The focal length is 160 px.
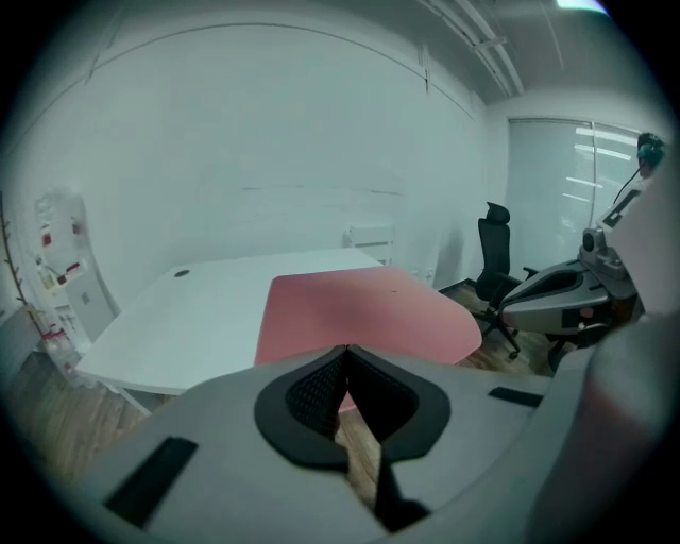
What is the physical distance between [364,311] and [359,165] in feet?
2.92

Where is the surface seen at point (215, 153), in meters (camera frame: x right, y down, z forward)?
(-0.594, -0.545, 0.535)

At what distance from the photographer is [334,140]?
0.74 metres

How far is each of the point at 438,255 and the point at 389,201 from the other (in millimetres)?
866

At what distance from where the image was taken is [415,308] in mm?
329

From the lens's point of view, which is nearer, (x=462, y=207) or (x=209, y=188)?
(x=209, y=188)

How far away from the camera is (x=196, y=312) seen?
0.30 m

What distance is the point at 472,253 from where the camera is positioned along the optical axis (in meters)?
1.87

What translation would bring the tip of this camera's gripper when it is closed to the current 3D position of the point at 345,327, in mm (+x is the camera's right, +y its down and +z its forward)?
(-1, 52, 170)

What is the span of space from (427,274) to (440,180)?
0.91 m

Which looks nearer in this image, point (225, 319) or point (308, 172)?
point (225, 319)

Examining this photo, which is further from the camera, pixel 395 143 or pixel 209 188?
pixel 395 143

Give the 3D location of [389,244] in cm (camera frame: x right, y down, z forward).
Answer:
(33.2, -17.2, 108.7)

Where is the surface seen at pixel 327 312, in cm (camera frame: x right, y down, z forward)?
(-2.9, 8.8, 31.8)

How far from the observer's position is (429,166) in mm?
1070

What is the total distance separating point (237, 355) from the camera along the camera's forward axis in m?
0.22

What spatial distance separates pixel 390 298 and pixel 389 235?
782 mm

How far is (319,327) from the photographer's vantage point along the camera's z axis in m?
0.28

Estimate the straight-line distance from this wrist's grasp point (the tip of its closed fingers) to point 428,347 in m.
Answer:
0.19

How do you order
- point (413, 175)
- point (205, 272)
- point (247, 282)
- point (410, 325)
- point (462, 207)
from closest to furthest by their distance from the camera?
1. point (410, 325)
2. point (247, 282)
3. point (205, 272)
4. point (413, 175)
5. point (462, 207)

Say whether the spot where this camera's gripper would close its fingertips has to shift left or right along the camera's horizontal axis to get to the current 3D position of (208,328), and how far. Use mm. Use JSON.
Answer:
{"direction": "left", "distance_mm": 279}

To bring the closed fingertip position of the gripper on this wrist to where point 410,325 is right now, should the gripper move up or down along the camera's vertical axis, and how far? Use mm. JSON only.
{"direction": "down", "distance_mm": 53}

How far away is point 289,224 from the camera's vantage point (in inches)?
32.25

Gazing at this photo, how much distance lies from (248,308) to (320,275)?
0.22 meters

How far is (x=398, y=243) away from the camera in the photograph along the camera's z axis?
1.20 m

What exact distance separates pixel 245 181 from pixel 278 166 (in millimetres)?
178

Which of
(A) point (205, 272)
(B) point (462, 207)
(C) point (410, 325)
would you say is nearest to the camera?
(C) point (410, 325)
